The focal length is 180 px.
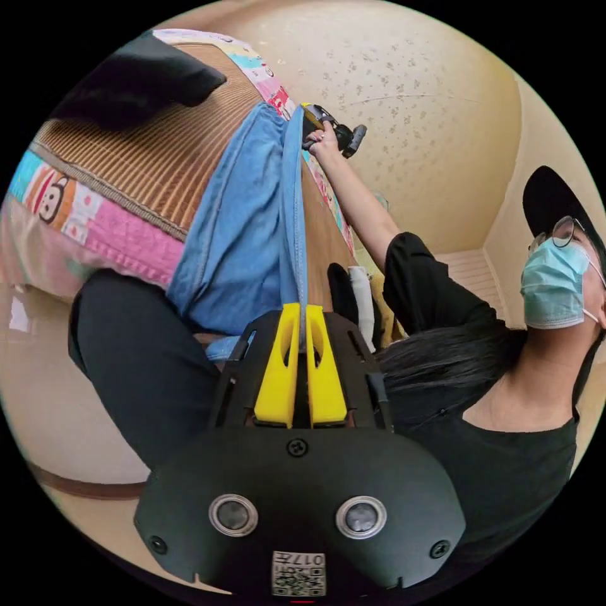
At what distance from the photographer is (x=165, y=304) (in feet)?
0.570

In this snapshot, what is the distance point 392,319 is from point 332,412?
2.484 ft

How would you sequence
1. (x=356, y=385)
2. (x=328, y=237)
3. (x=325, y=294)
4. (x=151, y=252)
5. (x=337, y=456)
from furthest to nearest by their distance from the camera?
1. (x=328, y=237)
2. (x=325, y=294)
3. (x=151, y=252)
4. (x=356, y=385)
5. (x=337, y=456)

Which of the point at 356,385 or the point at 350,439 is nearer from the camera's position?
the point at 350,439

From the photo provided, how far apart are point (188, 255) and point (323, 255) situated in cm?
61.7

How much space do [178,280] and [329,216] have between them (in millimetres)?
1036

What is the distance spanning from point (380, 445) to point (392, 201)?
2.279 meters

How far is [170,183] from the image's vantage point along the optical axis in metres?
0.147

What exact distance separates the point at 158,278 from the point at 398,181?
213.3cm

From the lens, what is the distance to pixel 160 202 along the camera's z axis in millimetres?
138

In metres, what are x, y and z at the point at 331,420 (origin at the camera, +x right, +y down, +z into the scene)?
(0.010, 0.043, 0.060)

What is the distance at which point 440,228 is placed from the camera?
194.8 cm

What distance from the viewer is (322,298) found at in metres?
0.613

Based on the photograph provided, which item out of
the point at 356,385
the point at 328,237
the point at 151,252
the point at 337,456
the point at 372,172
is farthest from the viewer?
the point at 372,172

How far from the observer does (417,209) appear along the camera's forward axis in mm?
1727

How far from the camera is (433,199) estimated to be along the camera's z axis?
1.541 metres

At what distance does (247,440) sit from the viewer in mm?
47

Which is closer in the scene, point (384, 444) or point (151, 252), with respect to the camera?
point (384, 444)

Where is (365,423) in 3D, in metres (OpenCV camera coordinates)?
(0.023, 0.044, 0.058)

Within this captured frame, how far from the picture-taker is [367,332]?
2.255 ft

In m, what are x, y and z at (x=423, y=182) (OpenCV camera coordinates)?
(1.271, -1.355, 1.370)

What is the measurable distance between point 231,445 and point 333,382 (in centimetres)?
4.7

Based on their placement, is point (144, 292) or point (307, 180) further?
point (307, 180)
